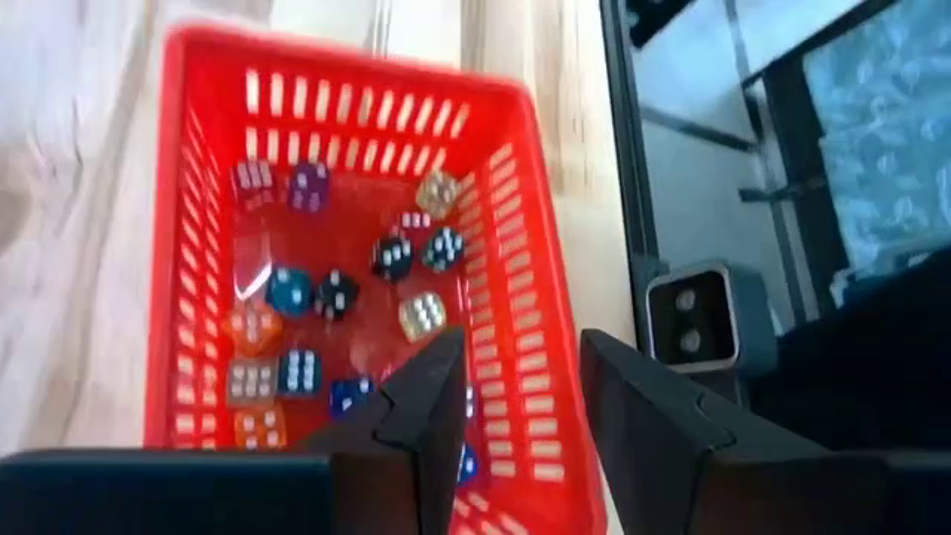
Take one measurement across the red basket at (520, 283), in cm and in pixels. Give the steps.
Actual size ~ 11.3 cm
Edges: (153, 270), (566, 290)
Apparent size = sqrt((566 - 153)**2 + (290 - 270)**2) = 413 px
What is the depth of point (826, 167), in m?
1.726
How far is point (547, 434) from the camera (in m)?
0.156
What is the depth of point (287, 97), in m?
0.154
